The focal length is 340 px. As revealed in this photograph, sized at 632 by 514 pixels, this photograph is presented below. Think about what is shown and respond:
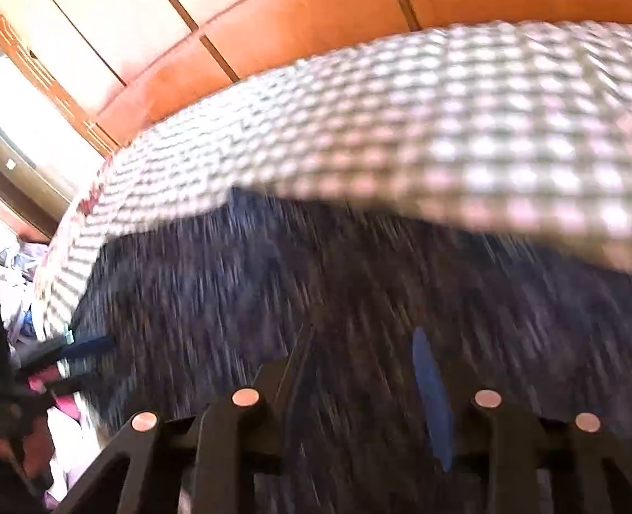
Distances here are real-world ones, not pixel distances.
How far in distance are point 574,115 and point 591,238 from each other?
4.13 inches

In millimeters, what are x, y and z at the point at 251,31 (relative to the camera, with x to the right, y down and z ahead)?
(-124, -386, 498)

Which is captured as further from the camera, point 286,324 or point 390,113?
point 390,113

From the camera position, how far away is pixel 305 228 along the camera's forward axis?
0.23m

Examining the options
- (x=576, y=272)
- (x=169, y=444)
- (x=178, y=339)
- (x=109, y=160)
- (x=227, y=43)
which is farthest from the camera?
(x=109, y=160)

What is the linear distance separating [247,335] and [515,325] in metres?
0.16

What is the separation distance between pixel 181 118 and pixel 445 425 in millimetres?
713

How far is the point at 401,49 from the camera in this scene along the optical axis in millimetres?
328

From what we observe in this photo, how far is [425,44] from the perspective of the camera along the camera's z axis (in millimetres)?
311

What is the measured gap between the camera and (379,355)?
0.16m

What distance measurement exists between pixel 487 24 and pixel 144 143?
710mm

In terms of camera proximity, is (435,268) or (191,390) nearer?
(435,268)

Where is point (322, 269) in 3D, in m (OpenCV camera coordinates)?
(0.004, 0.008, 0.210)

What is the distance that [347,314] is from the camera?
18.6cm

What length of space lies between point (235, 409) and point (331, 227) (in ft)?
0.52

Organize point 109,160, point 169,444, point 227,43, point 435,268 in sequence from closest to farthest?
1. point 169,444
2. point 435,268
3. point 227,43
4. point 109,160

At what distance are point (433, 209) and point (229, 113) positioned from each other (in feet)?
1.29

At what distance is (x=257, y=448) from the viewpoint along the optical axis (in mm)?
67

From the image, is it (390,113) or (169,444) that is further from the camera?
(390,113)

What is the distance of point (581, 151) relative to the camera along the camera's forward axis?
0.16 metres

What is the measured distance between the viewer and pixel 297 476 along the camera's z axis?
15.0 cm

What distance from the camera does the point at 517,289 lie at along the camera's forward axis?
5.61 inches

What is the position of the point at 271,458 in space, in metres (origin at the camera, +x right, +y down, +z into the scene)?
(-0.011, 0.044, 0.066)
